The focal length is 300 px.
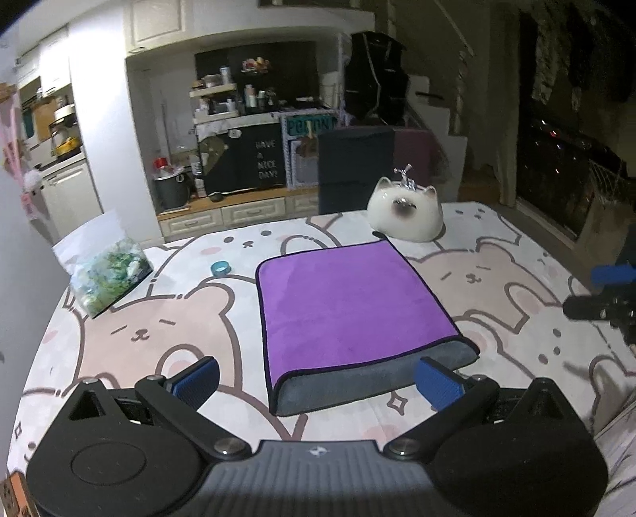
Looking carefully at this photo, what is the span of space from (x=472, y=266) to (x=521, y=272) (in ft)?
0.41

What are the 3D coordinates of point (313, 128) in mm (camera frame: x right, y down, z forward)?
(-29, -1156, 1899)

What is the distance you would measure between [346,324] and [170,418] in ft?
1.29

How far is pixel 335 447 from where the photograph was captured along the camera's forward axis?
6.0 cm

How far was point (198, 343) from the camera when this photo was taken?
1.418 ft

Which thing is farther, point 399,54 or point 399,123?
point 399,123

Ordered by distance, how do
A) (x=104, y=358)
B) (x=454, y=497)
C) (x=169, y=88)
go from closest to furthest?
(x=454, y=497), (x=104, y=358), (x=169, y=88)

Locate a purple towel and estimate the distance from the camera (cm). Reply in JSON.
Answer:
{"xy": [350, 310], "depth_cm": 47.3}

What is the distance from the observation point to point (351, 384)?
358 mm

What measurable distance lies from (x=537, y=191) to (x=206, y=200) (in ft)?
10.33

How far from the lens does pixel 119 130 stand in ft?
4.88

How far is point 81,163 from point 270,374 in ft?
7.51

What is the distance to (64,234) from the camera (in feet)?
5.89

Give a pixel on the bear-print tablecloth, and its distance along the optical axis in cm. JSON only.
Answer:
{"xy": [151, 330], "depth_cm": 45.1}

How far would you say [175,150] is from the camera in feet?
6.90

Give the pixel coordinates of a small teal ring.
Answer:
(221, 269)

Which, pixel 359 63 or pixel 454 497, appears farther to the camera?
pixel 359 63

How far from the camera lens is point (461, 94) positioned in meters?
1.88

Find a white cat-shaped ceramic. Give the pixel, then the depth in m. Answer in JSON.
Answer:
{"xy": [406, 217], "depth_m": 0.605}

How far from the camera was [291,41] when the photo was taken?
1.73 meters

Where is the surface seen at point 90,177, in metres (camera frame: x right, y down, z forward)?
(-1.699, -0.848, 1.623)
